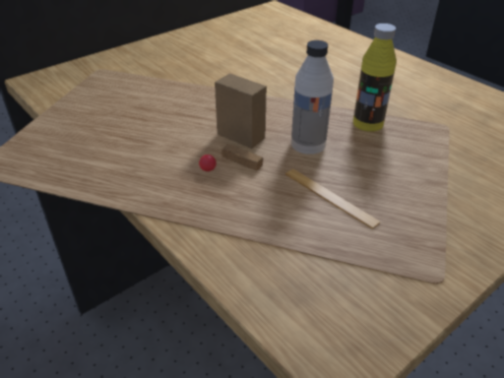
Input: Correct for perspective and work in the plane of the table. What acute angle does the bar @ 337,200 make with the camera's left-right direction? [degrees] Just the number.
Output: 47
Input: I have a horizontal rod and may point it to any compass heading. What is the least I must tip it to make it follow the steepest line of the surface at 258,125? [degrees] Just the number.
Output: 90
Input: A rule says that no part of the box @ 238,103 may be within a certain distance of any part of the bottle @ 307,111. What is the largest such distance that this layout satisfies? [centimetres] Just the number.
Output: 4.3
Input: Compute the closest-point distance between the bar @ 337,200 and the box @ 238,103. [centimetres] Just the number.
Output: 8.2
